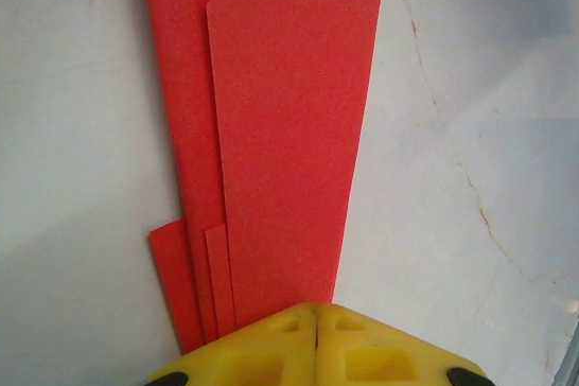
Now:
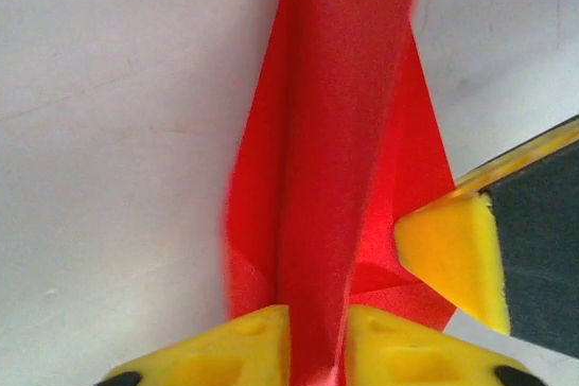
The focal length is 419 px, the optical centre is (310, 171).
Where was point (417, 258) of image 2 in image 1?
moved
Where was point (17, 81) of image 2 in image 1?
out of view
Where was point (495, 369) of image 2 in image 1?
on the gripper
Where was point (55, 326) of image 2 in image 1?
out of view
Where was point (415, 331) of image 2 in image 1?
on the gripper
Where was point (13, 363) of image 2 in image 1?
out of view
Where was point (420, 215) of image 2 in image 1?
moved
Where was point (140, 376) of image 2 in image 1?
on the gripper
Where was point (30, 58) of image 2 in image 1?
out of view
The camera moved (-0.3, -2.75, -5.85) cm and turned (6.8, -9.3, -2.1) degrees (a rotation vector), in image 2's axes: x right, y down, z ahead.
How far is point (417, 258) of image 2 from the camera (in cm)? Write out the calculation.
In image 1: it moved, so can't triangulate
Depth by eye ≈ 12.1 cm
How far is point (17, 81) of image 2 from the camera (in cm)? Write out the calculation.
In image 1: out of view, so can't triangulate
Depth by eye ≈ 9.8 cm
